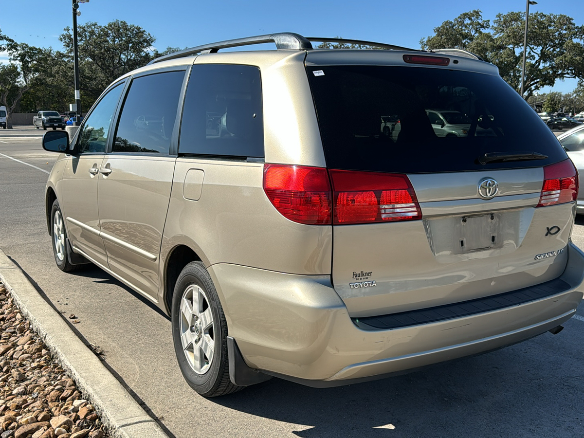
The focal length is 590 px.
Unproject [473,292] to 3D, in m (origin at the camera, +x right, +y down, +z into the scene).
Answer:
(0.90, 0.36, 2.90)

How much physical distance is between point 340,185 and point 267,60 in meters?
0.85

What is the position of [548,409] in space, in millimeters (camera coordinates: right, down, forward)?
(1395, 1038, 3176)

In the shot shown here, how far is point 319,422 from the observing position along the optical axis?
3118mm

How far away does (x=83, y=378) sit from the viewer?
11.2 ft

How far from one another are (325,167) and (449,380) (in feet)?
5.74

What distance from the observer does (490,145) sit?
116 inches

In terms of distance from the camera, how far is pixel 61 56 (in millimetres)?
73310

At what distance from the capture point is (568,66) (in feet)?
176

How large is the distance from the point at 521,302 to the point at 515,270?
0.56ft

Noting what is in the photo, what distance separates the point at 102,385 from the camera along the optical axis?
3334mm

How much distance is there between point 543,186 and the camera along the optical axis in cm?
307

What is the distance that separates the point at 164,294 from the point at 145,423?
895 millimetres

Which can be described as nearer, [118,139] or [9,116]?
[118,139]

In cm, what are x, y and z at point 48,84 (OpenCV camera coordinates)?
(-3134, -1732, 7843)

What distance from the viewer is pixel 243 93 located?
123 inches

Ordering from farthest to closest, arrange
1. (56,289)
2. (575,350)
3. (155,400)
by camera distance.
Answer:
(56,289)
(575,350)
(155,400)

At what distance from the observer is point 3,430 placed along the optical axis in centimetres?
311

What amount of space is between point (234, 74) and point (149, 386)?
1868mm

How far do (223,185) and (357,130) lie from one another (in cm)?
75

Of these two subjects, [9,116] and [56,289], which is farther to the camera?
[9,116]

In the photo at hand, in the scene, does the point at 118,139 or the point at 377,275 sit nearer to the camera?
the point at 377,275

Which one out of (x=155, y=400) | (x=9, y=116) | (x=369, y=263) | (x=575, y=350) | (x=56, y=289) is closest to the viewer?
(x=369, y=263)
